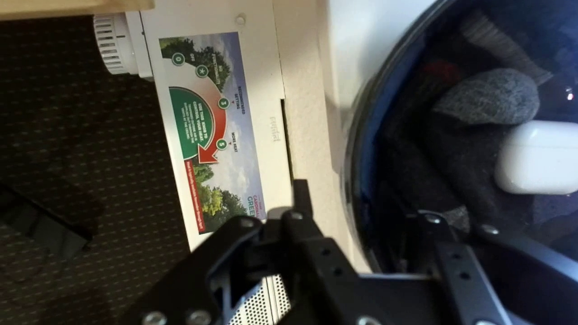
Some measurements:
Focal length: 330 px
Along the viewing direction, how far away is point x=431, y=173?
a: 10 cm
b: 36 cm
c: 19 cm
Answer:
c
What is the depth value of point x=214, y=304?
a: 12 cm
b: 8 cm
c: 17 cm
Answer:
b
Relative to the camera, is point x=314, y=170 nearer than point x=551, y=136?
a: No
b: Yes
Answer:
a
What's the depth to point x=214, y=192?
a: 146 cm
b: 297 cm
c: 72 cm
d: 35 cm
Answer:
d
Tell me if point x=140, y=270 is farther away than point x=347, y=110.
a: No
b: Yes
Answer:
b
